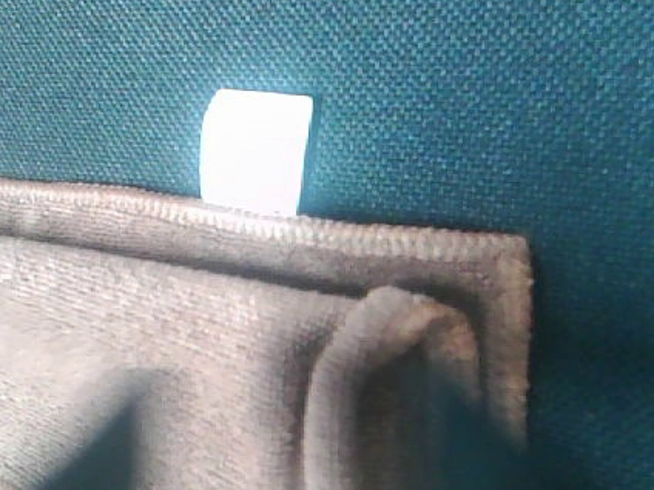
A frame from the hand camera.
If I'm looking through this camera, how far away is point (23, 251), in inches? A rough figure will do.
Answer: 7in
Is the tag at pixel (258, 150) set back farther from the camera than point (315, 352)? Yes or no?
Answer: yes
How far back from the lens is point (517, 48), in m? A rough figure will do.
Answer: 0.14m
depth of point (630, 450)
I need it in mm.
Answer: 134mm
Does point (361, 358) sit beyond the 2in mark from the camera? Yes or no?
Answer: yes
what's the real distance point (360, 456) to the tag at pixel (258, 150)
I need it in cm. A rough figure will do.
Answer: 7cm
